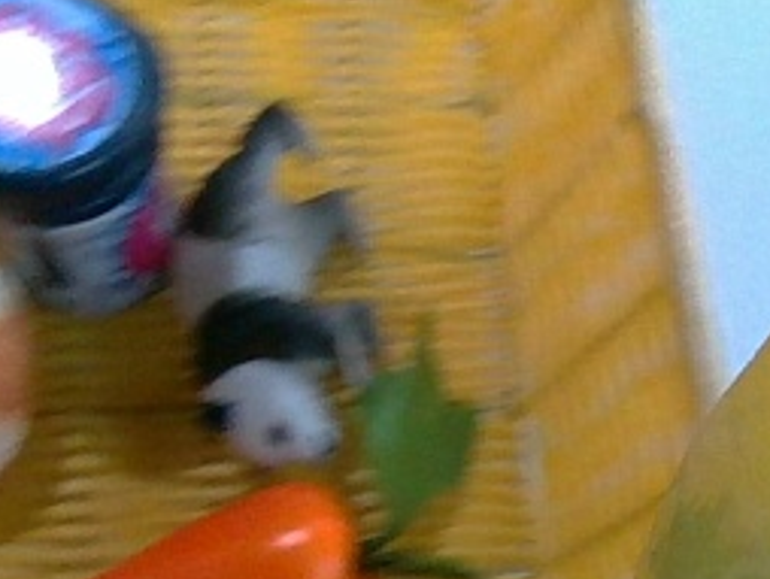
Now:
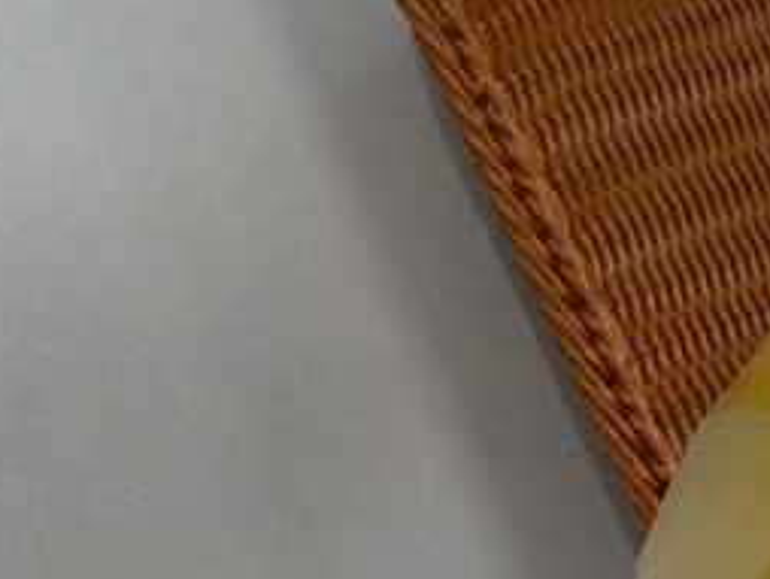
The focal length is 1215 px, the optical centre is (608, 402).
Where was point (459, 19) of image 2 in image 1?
out of view
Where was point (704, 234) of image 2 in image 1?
out of view
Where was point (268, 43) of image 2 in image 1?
out of view
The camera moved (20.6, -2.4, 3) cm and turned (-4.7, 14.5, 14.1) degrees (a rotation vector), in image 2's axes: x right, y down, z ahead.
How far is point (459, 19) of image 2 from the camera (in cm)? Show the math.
In image 1: out of view, so can't triangulate
Depth by eye: about 34.6 cm
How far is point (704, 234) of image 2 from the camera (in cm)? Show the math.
In image 1: out of view, so can't triangulate
Depth by eye: about 40.0 cm
